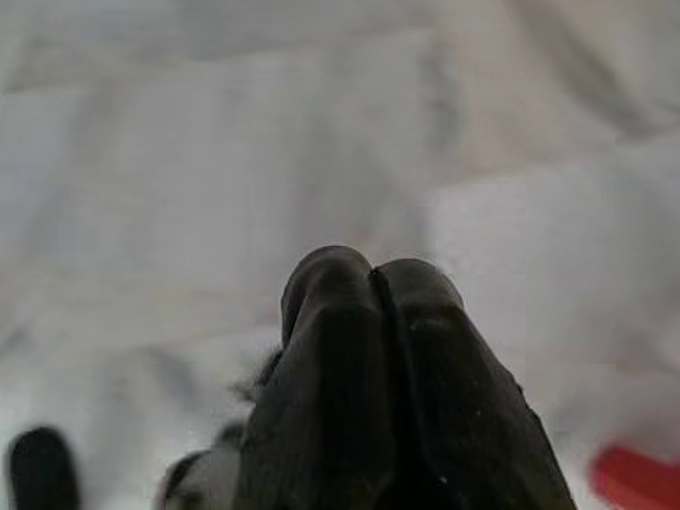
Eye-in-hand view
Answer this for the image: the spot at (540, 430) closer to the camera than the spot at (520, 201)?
Yep
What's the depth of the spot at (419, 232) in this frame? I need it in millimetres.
I'd say 672 millimeters.
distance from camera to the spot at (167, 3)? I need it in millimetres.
The spot at (167, 3) sits about 756 millimeters away.
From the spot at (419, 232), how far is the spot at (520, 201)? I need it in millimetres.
approx 145 millimeters
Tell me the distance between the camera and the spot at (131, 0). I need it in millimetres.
I'd estimate 754 millimeters.
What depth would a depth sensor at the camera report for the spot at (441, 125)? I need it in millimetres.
Approximately 716 millimeters.
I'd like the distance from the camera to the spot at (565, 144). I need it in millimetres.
It's roughly 749 millimeters from the lens.
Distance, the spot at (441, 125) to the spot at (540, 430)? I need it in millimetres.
Looks like 675 millimeters.
